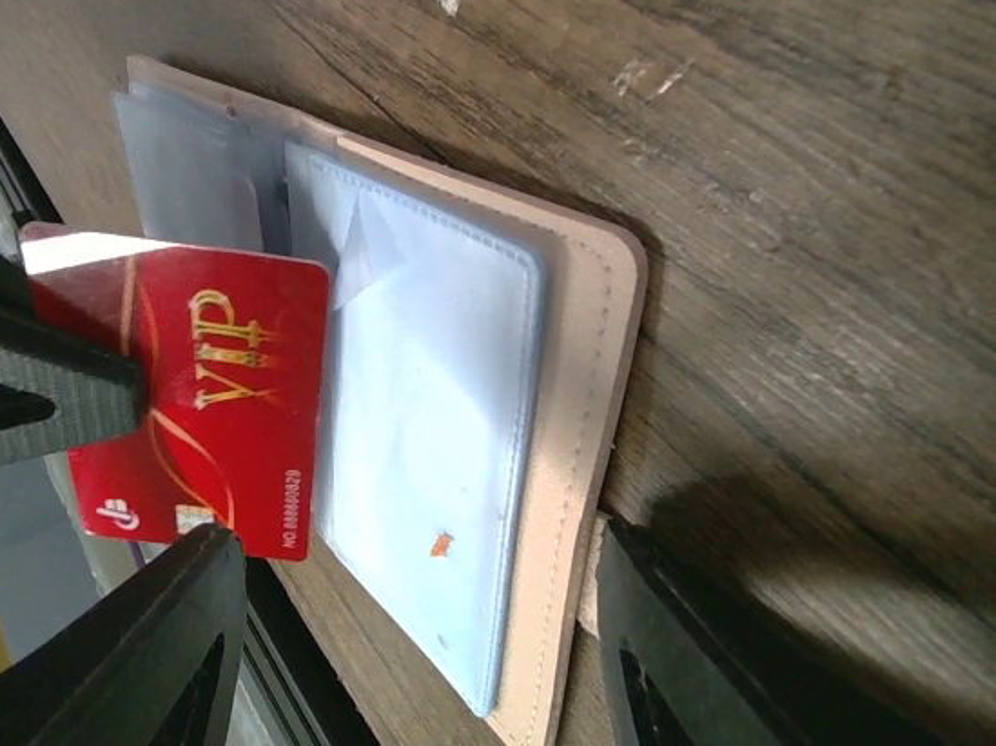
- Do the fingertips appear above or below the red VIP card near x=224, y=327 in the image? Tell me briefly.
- The fingertips appear below the red VIP card near x=224, y=327 in the image.
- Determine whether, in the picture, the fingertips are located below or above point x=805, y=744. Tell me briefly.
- In the picture, the fingertips are above point x=805, y=744.
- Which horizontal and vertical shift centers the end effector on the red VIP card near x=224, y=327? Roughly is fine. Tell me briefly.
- 37 millimetres to the left and 12 millimetres up.
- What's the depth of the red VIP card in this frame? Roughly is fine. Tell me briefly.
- 132 millimetres from the camera.
